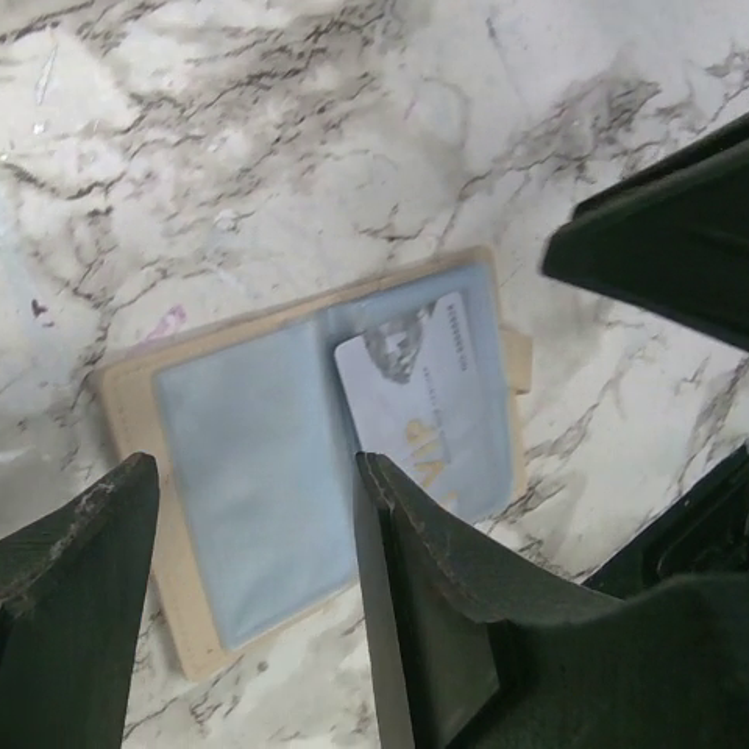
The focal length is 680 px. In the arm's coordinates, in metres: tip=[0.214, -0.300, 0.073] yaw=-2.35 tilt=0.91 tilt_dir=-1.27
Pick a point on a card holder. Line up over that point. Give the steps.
Card holder: at (223, 401)
Going straight down, the gripper lands at: (159, 428)
Error right in the picture ≈ 0.021 m
Error up in the picture ≈ 0.007 m
Picture right, in the arm's axes = (cos(yaw), sin(yaw)) = (cos(-2.35), sin(-2.35)) = (-0.703, -0.711)
Picture up, in the arm's axes = (-sin(yaw), cos(yaw)) = (0.711, -0.703)
Move = error right * picture right + error up * picture up = 0.021 * (-0.703, -0.711) + 0.007 * (0.711, -0.703) = (-0.010, -0.020) m
Goal = tip + move = (0.214, -0.300) + (-0.010, -0.020) = (0.204, -0.320) m
Length of the move = sqrt((-0.010)^2 + (-0.020)^2) = 0.022 m
Lined up before moving (within 0.02 m)? 0.022 >= 0.02, so no
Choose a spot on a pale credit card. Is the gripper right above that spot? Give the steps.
Pale credit card: at (408, 365)
Going straight down, the gripper lands at: (159, 428)
Error right in the picture ≈ 0.096 m
Error up in the picture ≈ 0.014 m
Picture right, in the arm's axes = (cos(yaw), sin(yaw)) = (cos(-2.35), sin(-2.35)) = (-0.703, -0.711)
Picture up, in the arm's axes = (-sin(yaw), cos(yaw)) = (0.711, -0.703)
Move = error right * picture right + error up * picture up = 0.096 * (-0.703, -0.711) + 0.014 * (0.711, -0.703) = (-0.058, -0.078) m
Goal = tip + move = (0.214, -0.300) + (-0.058, -0.078) = (0.156, -0.378) m
Length of the move = sqrt((-0.058)^2 + (-0.078)^2) = 0.097 m
Lined up (within 0.02 m)? 0.097 >= 0.02, so no
